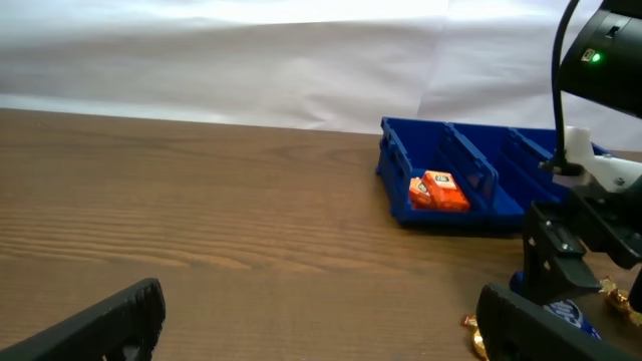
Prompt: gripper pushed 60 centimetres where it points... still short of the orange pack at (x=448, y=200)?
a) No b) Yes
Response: a)

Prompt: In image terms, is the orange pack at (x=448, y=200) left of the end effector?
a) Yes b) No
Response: b)

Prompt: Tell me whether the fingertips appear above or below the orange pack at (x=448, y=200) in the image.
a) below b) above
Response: a)

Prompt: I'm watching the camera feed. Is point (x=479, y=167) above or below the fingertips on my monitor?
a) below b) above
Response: b)

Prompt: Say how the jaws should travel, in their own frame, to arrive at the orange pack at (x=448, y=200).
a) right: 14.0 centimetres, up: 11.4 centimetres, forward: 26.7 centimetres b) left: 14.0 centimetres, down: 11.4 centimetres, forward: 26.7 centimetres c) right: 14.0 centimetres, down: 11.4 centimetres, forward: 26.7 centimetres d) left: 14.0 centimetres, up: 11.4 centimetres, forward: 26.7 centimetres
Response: c)

